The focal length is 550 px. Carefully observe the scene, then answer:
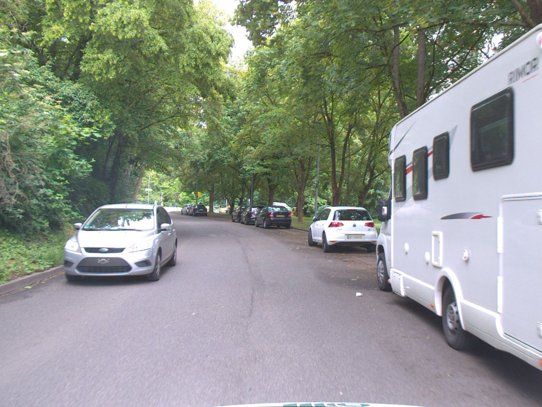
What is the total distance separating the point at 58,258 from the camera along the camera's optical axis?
1203cm

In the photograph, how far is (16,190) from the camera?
39.9ft

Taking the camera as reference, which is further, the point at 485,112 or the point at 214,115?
the point at 214,115

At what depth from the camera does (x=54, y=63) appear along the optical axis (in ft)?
58.3

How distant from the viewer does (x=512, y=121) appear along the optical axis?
456 centimetres

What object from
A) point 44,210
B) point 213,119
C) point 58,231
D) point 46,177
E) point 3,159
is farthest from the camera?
point 213,119

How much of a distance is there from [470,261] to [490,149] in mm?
1108

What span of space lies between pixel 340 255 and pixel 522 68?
42.6ft

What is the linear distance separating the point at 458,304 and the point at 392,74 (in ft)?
46.8

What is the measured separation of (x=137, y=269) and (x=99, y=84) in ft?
33.2

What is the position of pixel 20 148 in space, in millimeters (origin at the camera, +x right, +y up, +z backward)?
(-5867, 1220, -13114)

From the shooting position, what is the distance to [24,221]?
13454 mm

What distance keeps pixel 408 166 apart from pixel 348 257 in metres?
8.57

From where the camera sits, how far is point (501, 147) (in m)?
4.83

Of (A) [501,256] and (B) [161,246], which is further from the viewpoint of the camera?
(B) [161,246]

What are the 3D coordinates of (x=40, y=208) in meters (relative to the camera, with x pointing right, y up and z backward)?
(-6.01, -0.11, -14.59)

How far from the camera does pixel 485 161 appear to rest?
5.17 metres

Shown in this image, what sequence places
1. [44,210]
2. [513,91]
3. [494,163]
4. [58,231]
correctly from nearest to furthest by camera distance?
[513,91] < [494,163] < [44,210] < [58,231]

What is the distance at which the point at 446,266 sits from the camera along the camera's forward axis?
20.1ft

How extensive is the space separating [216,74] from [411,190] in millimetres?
14784

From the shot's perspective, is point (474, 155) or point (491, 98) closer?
point (491, 98)

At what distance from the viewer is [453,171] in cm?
588

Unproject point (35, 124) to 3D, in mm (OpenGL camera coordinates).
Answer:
(-4986, 1596, -11838)
